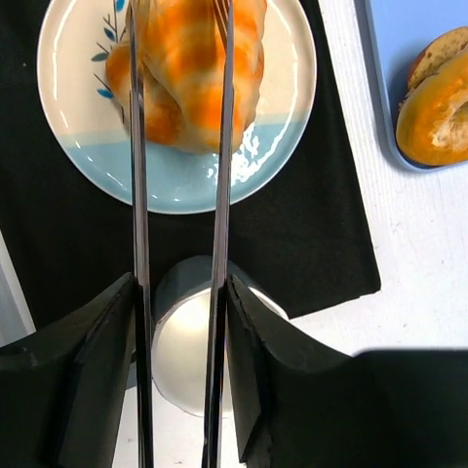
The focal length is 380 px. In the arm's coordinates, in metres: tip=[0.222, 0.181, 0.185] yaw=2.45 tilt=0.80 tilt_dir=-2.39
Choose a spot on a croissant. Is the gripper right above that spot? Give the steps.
Croissant: pixel (182, 49)
Where the gripper would land: (164, 240)
Error right in the image ≈ 0.007 m
Error up in the image ≈ 0.115 m
Image right, in the arm's axes = (cos(yaw), sin(yaw)) = (cos(2.45), sin(2.45)) = (-0.770, 0.638)
Image up, in the arm's axes = (-sin(yaw), cos(yaw)) = (-0.638, -0.770)
Move = error right * image right + error up * image up = 0.007 * (-0.770, 0.638) + 0.115 * (-0.638, -0.770) = (-0.079, -0.084) m
Target = tip + move = (0.222, 0.181) + (-0.079, -0.084) = (0.143, 0.097) m
Length of the move = sqrt((-0.079)^2 + (-0.084)^2) = 0.115 m
Lined up (within 0.02 m)? 0.115 >= 0.02, so no
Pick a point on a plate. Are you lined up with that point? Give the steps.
Plate: pixel (81, 29)
Where the gripper would land: (164, 240)
Error right in the image ≈ -0.060 m
Error up in the image ≈ 0.158 m
Image right, in the arm's axes = (cos(yaw), sin(yaw)) = (cos(2.45), sin(2.45)) = (-0.770, 0.638)
Image up, in the arm's axes = (-sin(yaw), cos(yaw)) = (-0.638, -0.770)
Move = error right * image right + error up * image up = -0.060 * (-0.770, 0.638) + 0.158 * (-0.638, -0.770) = (-0.055, -0.160) m
Target = tip + move = (0.222, 0.181) + (-0.055, -0.160) = (0.167, 0.021) m
Length of the move = sqrt((-0.055)^2 + (-0.160)^2) = 0.169 m
Lined up (within 0.02 m)? 0.169 >= 0.02, so no
